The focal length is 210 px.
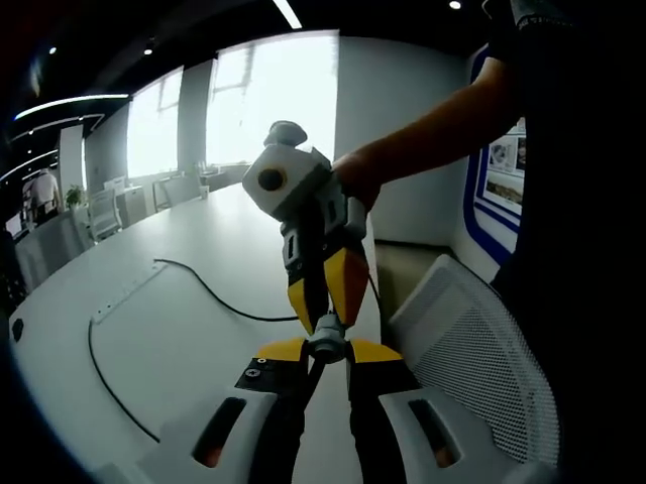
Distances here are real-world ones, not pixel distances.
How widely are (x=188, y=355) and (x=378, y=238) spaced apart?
8.321 feet

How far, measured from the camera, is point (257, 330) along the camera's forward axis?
33.9 cm

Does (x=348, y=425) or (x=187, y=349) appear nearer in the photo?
(x=348, y=425)

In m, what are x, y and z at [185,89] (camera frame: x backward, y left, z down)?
(-2.258, 2.360, -2.591)

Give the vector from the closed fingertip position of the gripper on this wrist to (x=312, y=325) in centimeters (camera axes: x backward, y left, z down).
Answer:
(-2.5, 1.3, -0.2)

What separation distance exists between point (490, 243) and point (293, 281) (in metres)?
1.976

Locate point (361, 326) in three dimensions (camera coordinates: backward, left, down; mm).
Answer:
(-363, -64, 148)

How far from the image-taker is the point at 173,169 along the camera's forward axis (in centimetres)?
289.2

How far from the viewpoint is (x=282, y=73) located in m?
2.047

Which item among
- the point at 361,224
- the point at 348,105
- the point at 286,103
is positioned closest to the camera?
the point at 361,224

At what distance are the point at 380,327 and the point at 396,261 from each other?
2.000 meters

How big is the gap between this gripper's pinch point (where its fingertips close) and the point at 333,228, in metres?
0.084

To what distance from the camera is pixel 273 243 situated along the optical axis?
0.670 meters

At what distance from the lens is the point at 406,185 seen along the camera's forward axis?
2.271 meters

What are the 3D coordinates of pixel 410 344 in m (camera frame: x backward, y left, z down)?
(-0.306, -0.139, 0.166)

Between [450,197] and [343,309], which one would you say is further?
[450,197]

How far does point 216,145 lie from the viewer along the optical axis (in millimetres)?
2635

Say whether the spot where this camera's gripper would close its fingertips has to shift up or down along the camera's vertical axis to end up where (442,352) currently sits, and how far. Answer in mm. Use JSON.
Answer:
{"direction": "down", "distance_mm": 93}

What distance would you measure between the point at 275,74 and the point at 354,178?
289.4 cm

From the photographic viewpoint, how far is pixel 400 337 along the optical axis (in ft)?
1.094

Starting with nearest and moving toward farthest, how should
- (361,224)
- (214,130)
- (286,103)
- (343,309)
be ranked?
(343,309) < (361,224) < (286,103) < (214,130)

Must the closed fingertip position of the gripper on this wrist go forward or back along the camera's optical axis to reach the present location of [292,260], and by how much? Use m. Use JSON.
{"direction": "forward", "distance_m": 0.070}

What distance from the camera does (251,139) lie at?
251.1 centimetres

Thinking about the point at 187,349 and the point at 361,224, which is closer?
the point at 361,224

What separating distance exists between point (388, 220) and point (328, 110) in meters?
1.515

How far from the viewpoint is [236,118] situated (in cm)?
241.5

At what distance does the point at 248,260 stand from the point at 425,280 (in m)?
0.445
